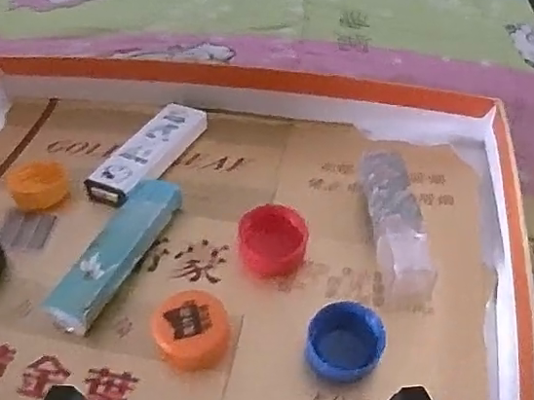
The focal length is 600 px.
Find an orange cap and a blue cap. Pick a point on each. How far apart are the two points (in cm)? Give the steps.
Orange cap: at (191, 328), depth ≈ 22.7 cm
Blue cap: at (342, 332), depth ≈ 23.4 cm
Offset in the image plane ≈ 5.9 cm
Depth offset = 23.4 - 22.7 = 0.7 cm
Straight-line distance = √(offset in the image plane² + depth offset²) = √(5.9² + 0.7²) = 5.9 cm
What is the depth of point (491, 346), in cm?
23.2
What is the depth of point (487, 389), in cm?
21.9
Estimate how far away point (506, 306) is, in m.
0.23
